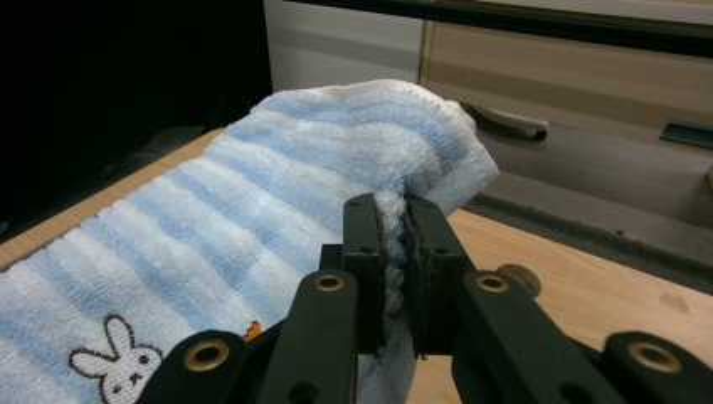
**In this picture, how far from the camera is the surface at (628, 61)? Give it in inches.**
around 41.7 in

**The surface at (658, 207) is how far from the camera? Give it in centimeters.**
around 138.9 cm

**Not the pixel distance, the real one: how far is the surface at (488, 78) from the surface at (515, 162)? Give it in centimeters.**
around 49.6 cm

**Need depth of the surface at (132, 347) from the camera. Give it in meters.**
around 0.098 m

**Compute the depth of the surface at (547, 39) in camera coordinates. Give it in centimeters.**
around 112.9 cm

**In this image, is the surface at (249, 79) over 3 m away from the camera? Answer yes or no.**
no

